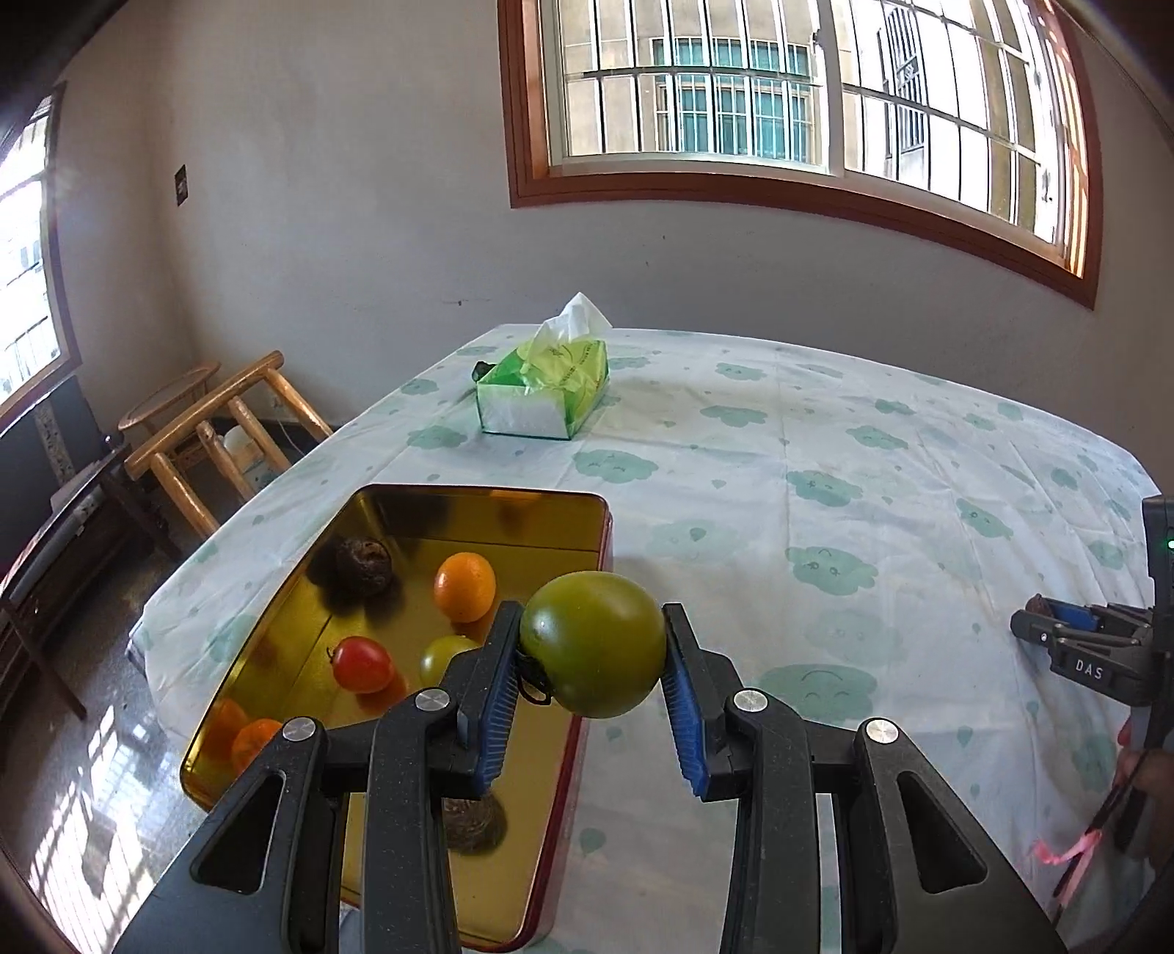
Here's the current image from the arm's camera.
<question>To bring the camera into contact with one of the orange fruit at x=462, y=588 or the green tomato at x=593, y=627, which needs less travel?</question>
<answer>the green tomato</answer>
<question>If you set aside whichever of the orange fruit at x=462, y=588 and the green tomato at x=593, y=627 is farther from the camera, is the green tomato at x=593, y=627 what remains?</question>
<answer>yes</answer>
